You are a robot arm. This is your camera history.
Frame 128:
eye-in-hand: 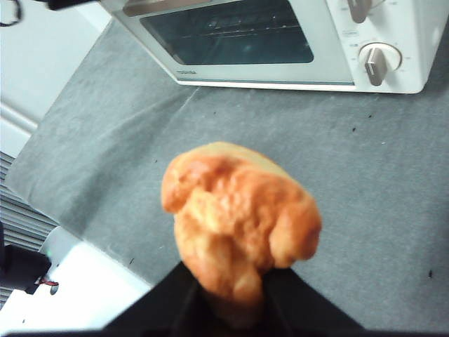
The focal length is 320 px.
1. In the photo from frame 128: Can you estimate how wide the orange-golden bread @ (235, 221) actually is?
4.3 cm
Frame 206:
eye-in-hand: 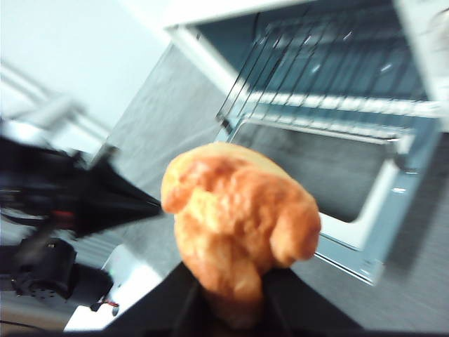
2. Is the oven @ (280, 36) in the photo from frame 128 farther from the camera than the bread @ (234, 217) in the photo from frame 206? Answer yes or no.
yes
